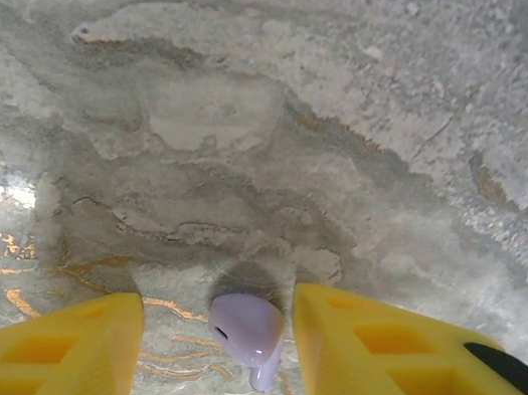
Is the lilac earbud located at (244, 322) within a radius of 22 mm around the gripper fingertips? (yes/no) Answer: Yes.
